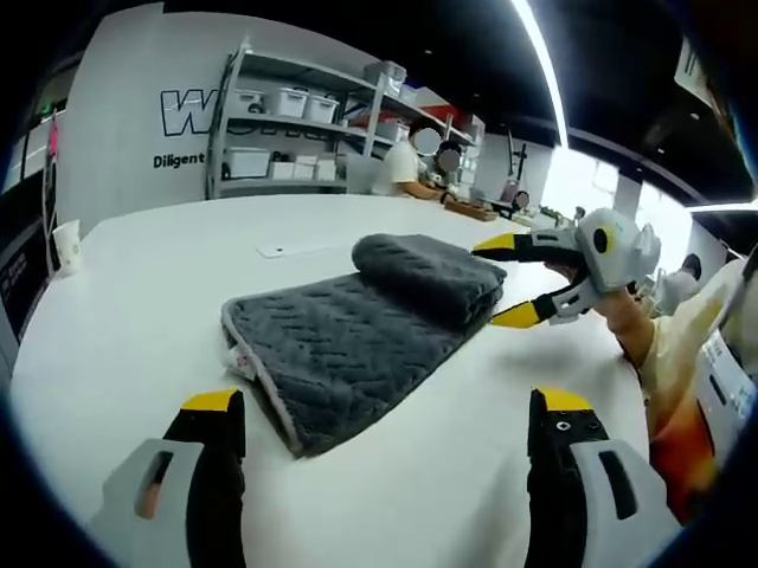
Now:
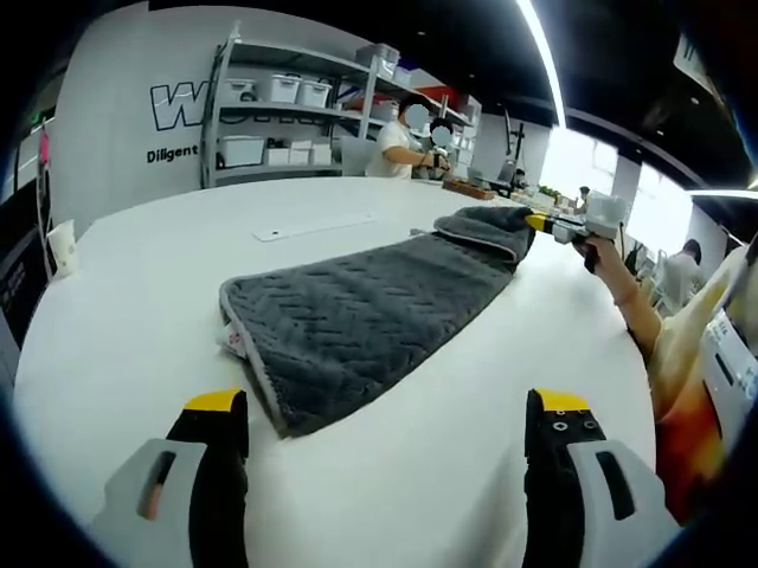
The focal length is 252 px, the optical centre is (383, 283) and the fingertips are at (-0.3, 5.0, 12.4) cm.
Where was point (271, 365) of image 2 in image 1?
[284, 389]
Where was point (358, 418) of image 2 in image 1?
[364, 437]
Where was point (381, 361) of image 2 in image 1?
[387, 381]
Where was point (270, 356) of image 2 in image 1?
[283, 380]
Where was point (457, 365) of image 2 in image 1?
[456, 384]
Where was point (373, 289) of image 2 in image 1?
[373, 310]
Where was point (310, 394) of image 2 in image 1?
[323, 416]
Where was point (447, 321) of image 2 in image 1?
[445, 341]
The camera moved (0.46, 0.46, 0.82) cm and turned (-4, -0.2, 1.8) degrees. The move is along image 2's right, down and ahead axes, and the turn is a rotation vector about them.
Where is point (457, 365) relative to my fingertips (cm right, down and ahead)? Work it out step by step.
Match in image 1: (456, 384)
Lens distortion: small
Corrected for the turn = (456, 384) rotated by (4, 0.2, -1.8) degrees = (458, 362)
Shift in y = 362 - 365 = -3 px, too small to triangulate
Estimated depth ≈ 19.5 cm
Right of the camera ≈ 6.2 cm
Down from the camera ≈ 6.8 cm
Offset = (right, down, depth) - fingertips = (6.2, 6.8, 19.5) - (-0.3, 5.0, 12.4) = (6.5, 1.8, 7.1) cm
If I closed now, would that point be between the fingertips? no
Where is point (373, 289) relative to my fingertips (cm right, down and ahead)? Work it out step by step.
Match in image 1: (373, 310)
Lens distortion: small
Corrected for the turn = (373, 310) rotated by (4, 0.2, -1.8) degrees = (375, 293)
Shift in y = 293 - 289 = 4 px, too small to triangulate
Estimated depth ≈ 25.2 cm
Right of the camera = (x - centre x) × depth / focal length = (373 - 383) × 25.2 / 252 = -1.0 cm
Down from the camera = (y - centre y) × depth / focal length = (289 - 283) × 25.2 / 252 = 0.6 cm
Offset = (right, down, depth) - fingertips = (-1.0, 0.6, 25.2) - (-0.3, 5.0, 12.4) = (-0.7, -4.4, 12.8) cm
If I closed now, would that point be between the fingertips? no
